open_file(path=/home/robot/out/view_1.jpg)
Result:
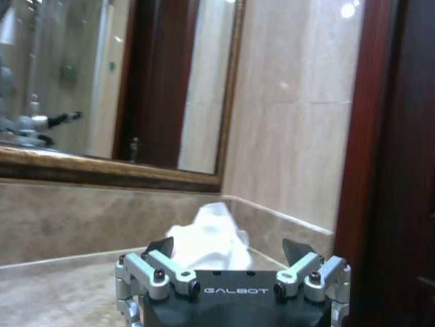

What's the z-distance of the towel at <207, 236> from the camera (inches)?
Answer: 19.6 in.
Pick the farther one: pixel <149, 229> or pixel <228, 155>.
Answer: Pixel <228, 155>.
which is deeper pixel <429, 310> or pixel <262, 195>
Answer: Pixel <262, 195>.
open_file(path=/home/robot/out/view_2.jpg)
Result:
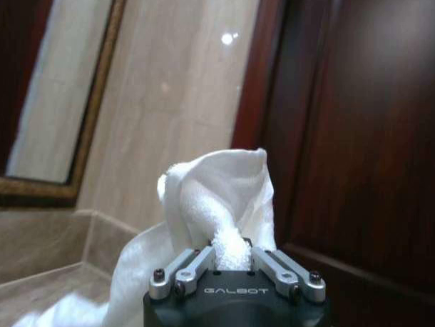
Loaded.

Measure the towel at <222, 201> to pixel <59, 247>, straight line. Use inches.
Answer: 23.0 in.
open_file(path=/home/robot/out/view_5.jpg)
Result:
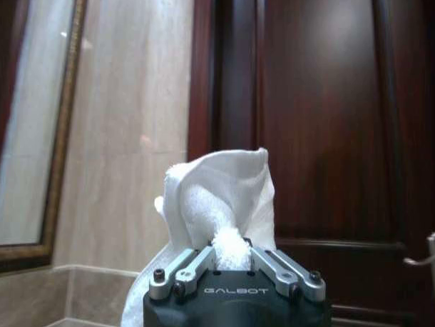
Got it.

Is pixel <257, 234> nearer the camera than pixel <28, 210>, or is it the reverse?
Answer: Pixel <257, 234>.
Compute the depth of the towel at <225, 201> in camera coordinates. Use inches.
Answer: 8.3 in.
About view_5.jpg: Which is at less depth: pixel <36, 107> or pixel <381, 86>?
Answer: Pixel <381, 86>.
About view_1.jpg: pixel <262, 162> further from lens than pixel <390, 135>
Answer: Yes.
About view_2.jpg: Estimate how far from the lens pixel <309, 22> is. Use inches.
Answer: 30.3 in.
